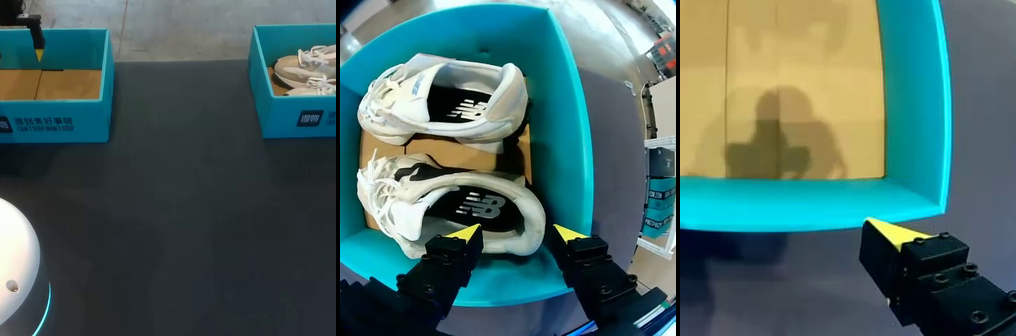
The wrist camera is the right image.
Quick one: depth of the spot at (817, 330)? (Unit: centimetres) 40.6 centimetres
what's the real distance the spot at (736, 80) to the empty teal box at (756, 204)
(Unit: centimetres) 16.2 centimetres
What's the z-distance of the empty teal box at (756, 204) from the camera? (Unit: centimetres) 24.5 centimetres
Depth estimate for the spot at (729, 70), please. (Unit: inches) 11.5 inches
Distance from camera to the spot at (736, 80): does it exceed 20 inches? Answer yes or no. No
